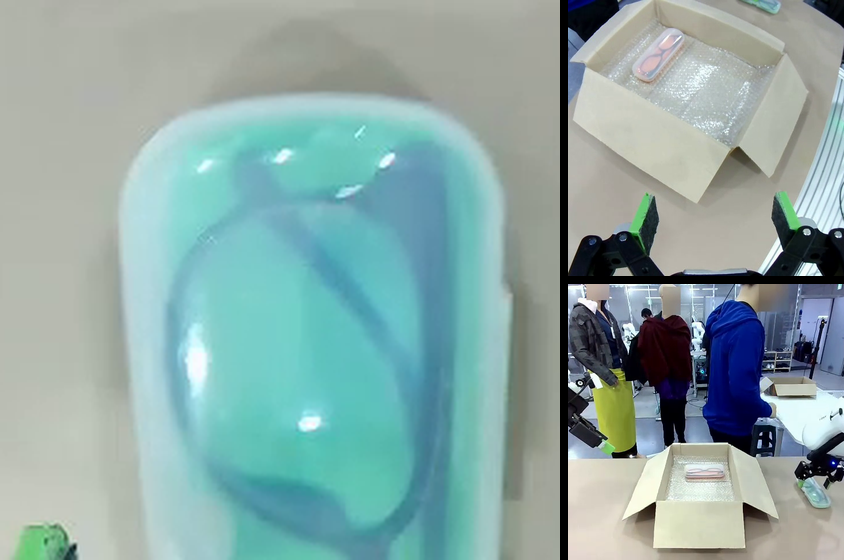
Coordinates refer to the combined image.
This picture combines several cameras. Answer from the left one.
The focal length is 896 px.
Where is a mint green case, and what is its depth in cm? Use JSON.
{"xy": [309, 455], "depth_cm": 14.9}
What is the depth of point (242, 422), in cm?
14.8
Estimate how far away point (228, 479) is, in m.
0.152
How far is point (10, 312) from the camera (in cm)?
16.4
